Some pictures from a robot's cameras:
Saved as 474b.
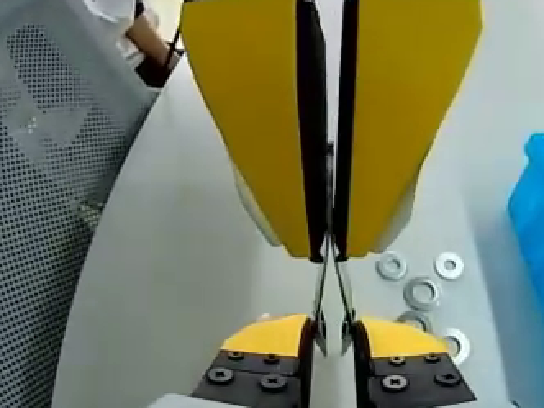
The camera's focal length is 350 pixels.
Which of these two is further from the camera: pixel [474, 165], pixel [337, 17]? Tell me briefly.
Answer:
Farther: pixel [337, 17]
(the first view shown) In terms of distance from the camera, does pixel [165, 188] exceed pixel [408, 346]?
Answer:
yes
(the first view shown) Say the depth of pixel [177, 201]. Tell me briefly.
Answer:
Pixel [177, 201] sits about 214 mm away.
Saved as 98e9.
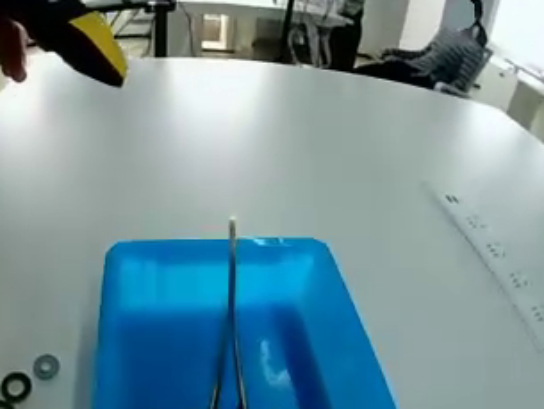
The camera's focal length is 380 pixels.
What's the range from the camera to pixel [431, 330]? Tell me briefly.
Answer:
About 240 mm.
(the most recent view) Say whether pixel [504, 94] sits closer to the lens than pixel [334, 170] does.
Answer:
no
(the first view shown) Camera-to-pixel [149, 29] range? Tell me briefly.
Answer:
That's 747 mm.
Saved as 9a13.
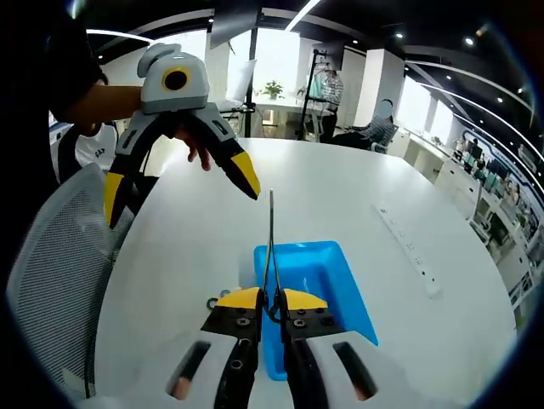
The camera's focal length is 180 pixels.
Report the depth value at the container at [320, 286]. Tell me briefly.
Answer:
Close to 242 mm.
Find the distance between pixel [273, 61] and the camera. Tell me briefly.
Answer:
Pixel [273, 61] sits about 2775 mm away.
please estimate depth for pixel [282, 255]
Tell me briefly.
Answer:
Pixel [282, 255] sits about 240 mm away.
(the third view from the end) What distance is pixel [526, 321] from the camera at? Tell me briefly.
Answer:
133 mm, roughly.
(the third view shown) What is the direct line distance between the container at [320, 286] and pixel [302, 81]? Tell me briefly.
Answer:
Roughly 4013 mm in a straight line.
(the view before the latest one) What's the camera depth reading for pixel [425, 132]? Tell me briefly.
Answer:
The camera is 571 mm from pixel [425, 132].
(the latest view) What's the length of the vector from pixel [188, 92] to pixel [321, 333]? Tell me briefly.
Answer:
That's roughly 220 mm.
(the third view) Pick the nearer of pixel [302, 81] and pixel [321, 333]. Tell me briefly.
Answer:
Pixel [321, 333] is in front.
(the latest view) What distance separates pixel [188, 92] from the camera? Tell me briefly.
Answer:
It's 143 mm away.
